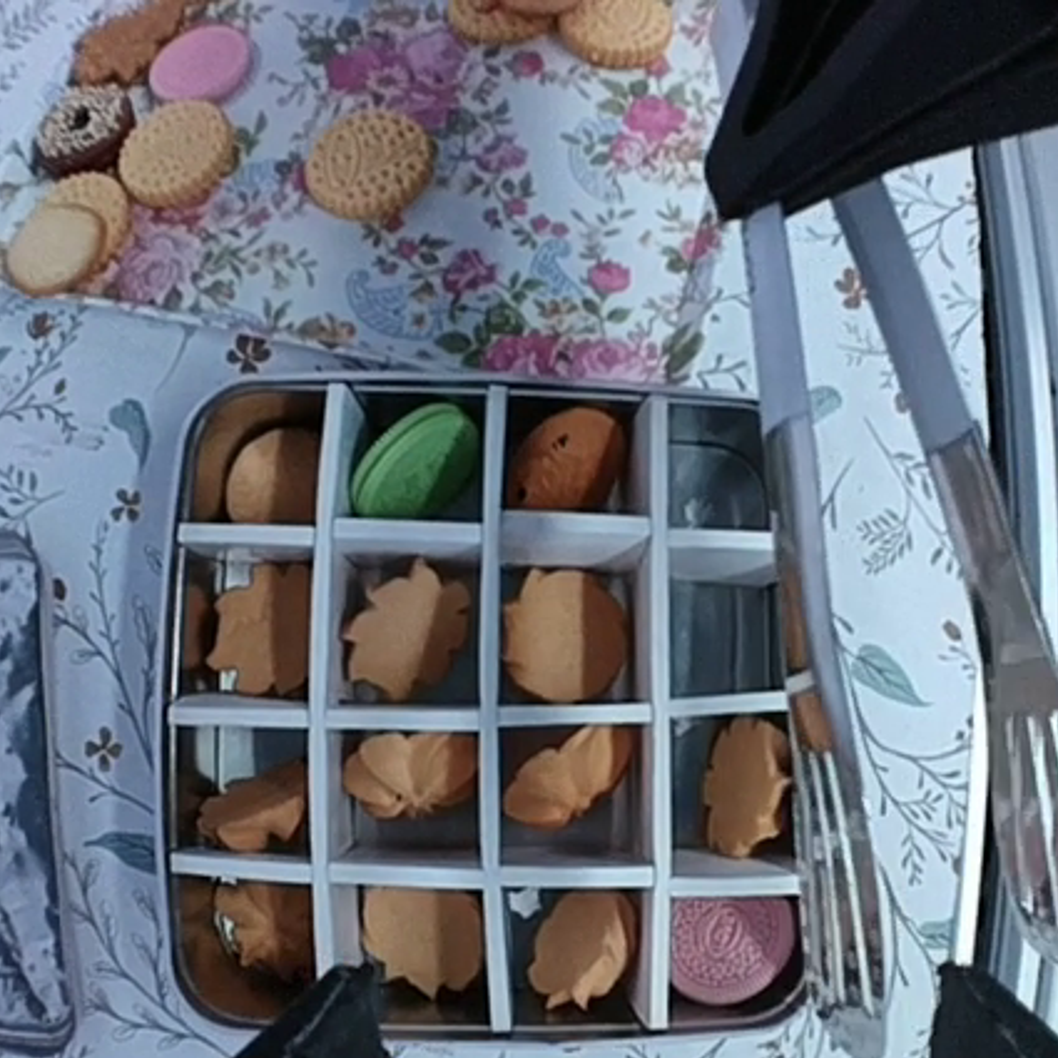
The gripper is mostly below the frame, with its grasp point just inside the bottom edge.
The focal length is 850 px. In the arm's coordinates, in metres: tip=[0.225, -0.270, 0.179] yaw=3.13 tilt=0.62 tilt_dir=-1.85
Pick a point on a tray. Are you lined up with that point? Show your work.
Tray: at (680, 546)
Spot straight below the gripper: (569, 846)
Gap right in the image ≈ 0.030 m
Gap up in the image ≈ 0.082 m
Image right, in the arm's axes = (cos(yaw), sin(yaw)) = (cos(3.13), sin(3.13)) = (-1.000, 0.012)
Image up, in the arm's axes = (-sin(yaw), cos(yaw)) = (-0.012, -1.000)
Move = gap right * image right + gap up * image up = 0.030 * (-1.000, 0.012) + 0.082 * (-0.012, -1.000) = (-0.031, -0.082) m
Target = tip + move = (0.225, -0.270) + (-0.031, -0.082) = (0.194, -0.352) m
Distance to move = sqrt((-0.031)^2 + (-0.082)^2) = 0.088 m
Lined up (within 0.02 m)? 0.088 >= 0.02, so no
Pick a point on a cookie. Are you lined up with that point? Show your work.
Cookie: at (177, 155)
Spot straight below the gripper: (569, 846)
Gap right in the image ≈ -0.154 m
Gap up in the image ≈ 0.235 m
Image right, in the arm's axes = (cos(yaw), sin(yaw)) = (cos(3.13), sin(3.13)) = (-1.000, 0.012)
Image up, in the arm's axes = (-sin(yaw), cos(yaw)) = (-0.012, -1.000)
Move = gap right * image right + gap up * image up = -0.154 * (-1.000, 0.012) + 0.235 * (-0.012, -1.000) = (0.151, -0.237) m
Target = tip + move = (0.225, -0.270) + (0.151, -0.237) = (0.376, -0.507) m
Distance to move = sqrt(0.151^2 + (-0.237)^2) = 0.281 m
Lined up (within 0.02 m)? 0.281 >= 0.02, so no
